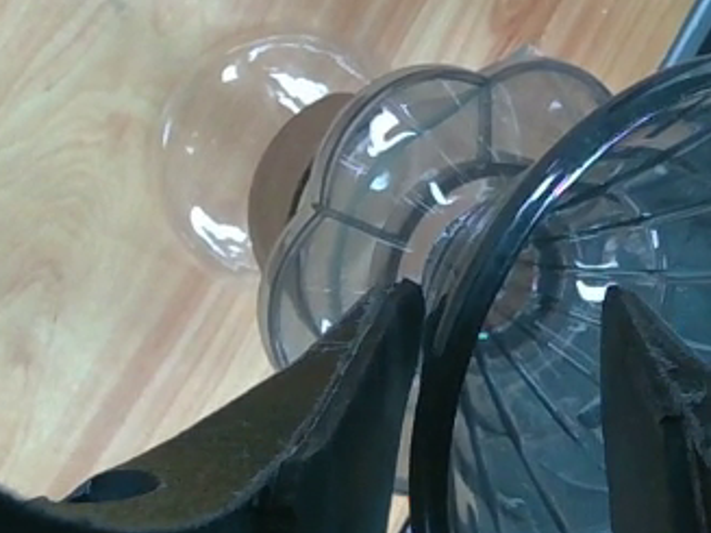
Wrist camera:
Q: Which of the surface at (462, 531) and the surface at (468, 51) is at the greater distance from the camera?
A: surface at (468, 51)
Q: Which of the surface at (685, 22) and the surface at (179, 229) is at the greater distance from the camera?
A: surface at (685, 22)
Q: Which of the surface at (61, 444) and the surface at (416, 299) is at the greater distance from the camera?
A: surface at (61, 444)
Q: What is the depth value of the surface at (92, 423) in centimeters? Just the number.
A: 32
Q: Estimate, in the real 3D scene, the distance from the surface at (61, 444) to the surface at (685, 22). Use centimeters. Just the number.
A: 28
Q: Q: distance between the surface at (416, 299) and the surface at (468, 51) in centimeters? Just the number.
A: 22
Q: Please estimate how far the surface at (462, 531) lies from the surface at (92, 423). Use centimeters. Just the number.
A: 20
